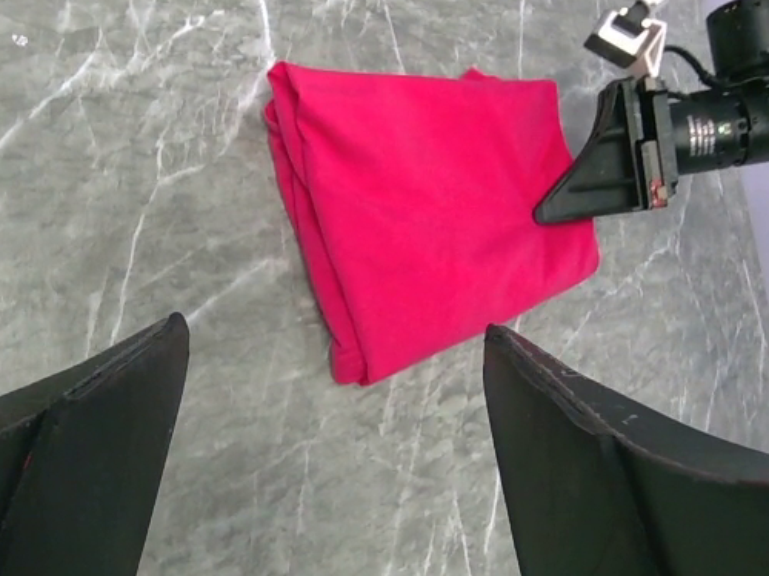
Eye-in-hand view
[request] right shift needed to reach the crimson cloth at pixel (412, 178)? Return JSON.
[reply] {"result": true}
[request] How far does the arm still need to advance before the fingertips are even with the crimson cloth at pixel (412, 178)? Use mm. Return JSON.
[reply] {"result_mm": 216}
